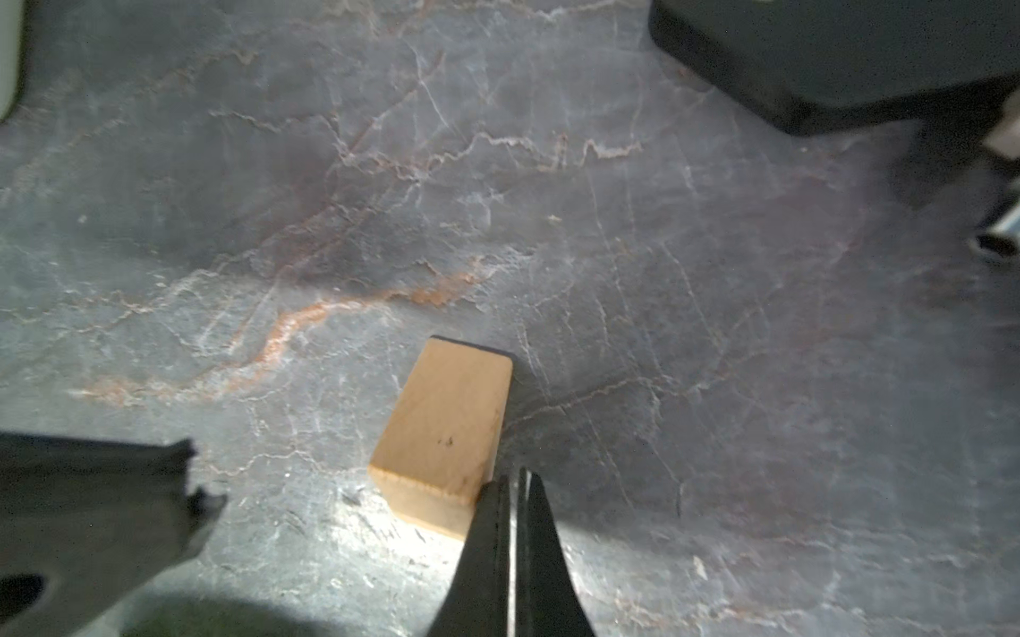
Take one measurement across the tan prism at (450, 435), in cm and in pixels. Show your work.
Real size: about 3.1 cm
Edges: (393, 410), (496, 456)
Size in pixels = sqrt((496 - 393)^2 + (456 - 410)^2) = 113 px
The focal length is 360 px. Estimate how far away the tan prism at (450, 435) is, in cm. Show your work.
Depth = focal length * real size / size in pixels = 360 * 3.1 / 113 = 9.9 cm
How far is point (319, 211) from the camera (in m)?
0.127
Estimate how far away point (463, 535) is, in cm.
10.7
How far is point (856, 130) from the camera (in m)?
0.098
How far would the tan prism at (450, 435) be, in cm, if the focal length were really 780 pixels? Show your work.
Depth = focal length * real size / size in pixels = 780 * 3.1 / 113 = 21.4 cm
